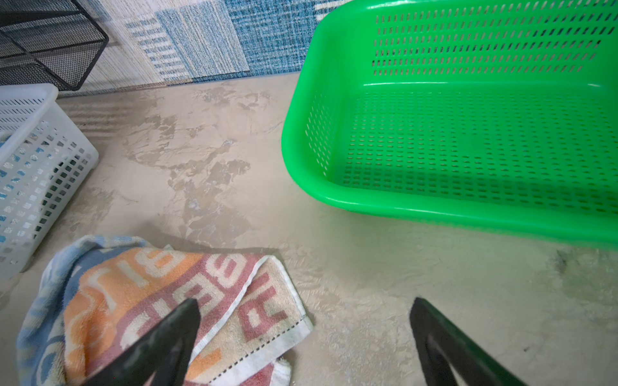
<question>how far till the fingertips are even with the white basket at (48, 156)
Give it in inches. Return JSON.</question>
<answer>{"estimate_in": 9.0}</answer>
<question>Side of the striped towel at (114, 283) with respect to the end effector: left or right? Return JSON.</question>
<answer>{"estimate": "left"}</answer>
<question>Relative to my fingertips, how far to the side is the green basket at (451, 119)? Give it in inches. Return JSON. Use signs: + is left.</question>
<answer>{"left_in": -7.4}</answer>
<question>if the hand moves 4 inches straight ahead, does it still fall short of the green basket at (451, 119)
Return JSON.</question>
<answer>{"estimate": true}</answer>
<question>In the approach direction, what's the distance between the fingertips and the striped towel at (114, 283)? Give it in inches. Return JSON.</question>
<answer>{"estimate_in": 3.4}</answer>
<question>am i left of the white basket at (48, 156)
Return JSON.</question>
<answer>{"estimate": false}</answer>
